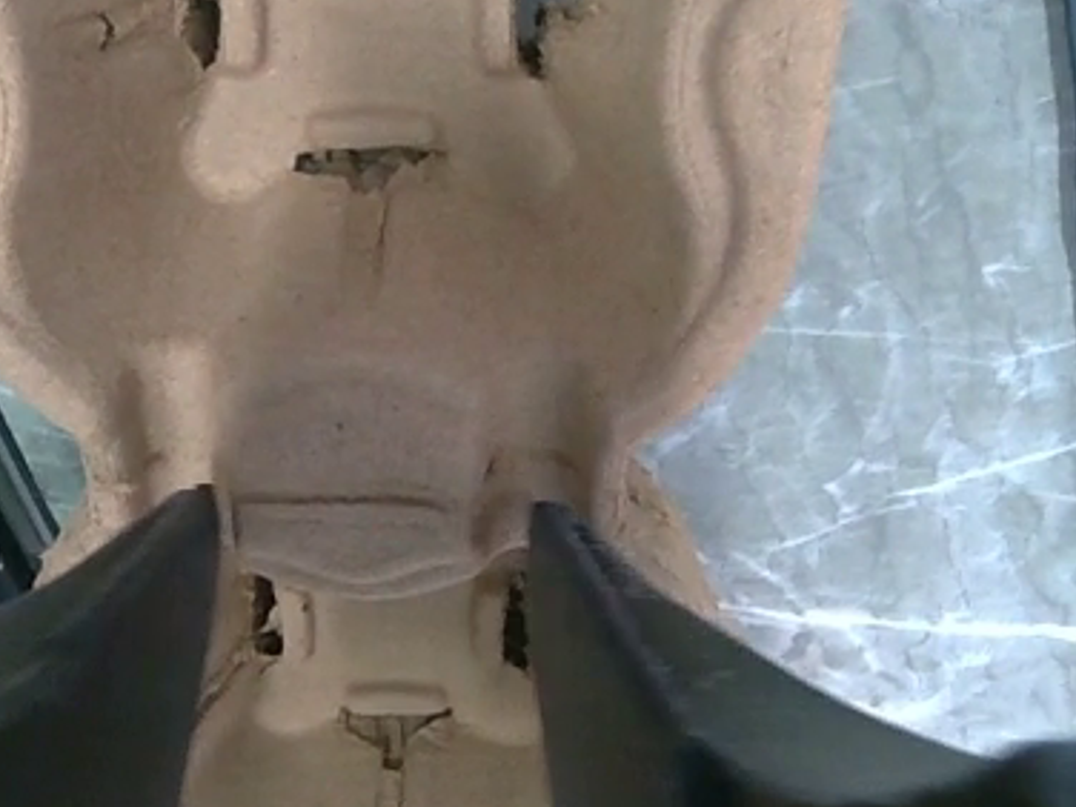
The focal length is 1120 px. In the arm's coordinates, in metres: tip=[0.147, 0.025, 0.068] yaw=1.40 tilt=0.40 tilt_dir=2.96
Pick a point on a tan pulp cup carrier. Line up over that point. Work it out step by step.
Tan pulp cup carrier: pixel (350, 250)
Spot straight below the gripper: (369, 520)
Error right in the picture ≈ -0.003 m
Error up in the picture ≈ 0.029 m
Picture right, in the arm's axes = (cos(yaw), sin(yaw)) = (cos(1.40), sin(1.40)) = (0.170, 0.985)
Picture up, in the arm's axes = (-sin(yaw), cos(yaw)) = (-0.985, 0.170)
Move = error right × picture right + error up × picture up = -0.003 × (0.170, 0.985) + 0.029 × (-0.985, 0.170) = (-0.029, 0.002) m
Target = tip + move = (0.147, 0.025) + (-0.029, 0.002) = (0.118, 0.027) m
Length of the move = √((-0.029)² + 0.002²) = 0.029 m
Lined up before the move (within 0.02 m)? 0.029 ≥ 0.02, so no
